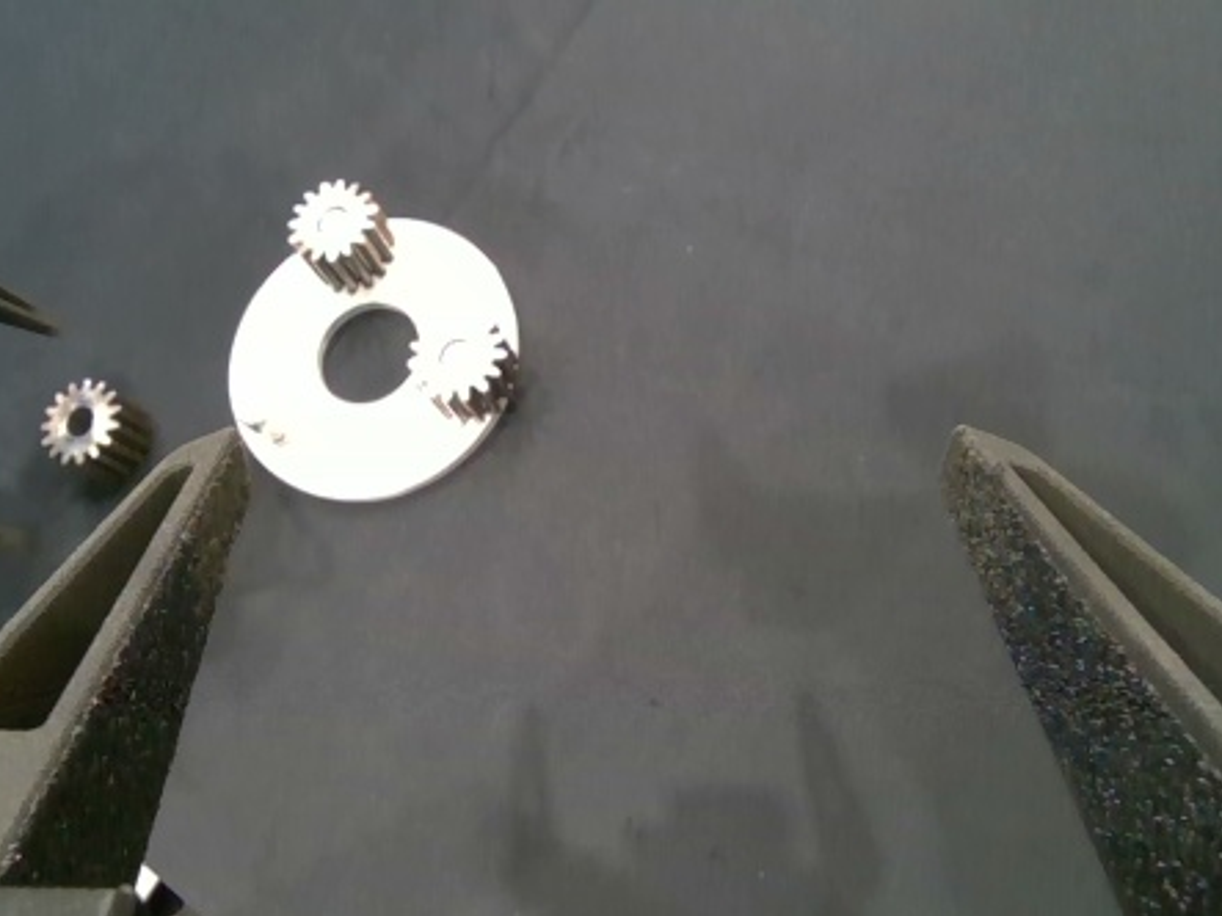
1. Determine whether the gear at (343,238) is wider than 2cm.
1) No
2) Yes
2
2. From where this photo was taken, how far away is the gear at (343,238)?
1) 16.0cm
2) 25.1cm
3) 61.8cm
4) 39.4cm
4
